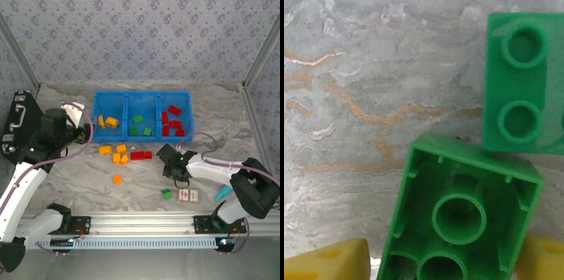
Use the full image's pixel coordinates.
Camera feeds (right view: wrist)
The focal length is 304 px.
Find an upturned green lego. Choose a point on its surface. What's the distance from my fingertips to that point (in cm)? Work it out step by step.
Where the fingertips would meet: at (443, 251), depth: about 9.3 cm
Upturned green lego: at (455, 238), depth: about 7.4 cm
Forward = object depth - fingertip depth = 7.4 - 9.3 = -1.9 cm
Right of the fingertips: about 0.3 cm
Down from the fingertips: about -1.1 cm
Distance = sqrt(forward^2 + right^2 + down^2) = sqrt((-1.9)^2 + 0.3^2 + (-1.1)^2) = 2.2 cm
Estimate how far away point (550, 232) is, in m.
0.093
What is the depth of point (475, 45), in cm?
8.6
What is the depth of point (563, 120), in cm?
6.8
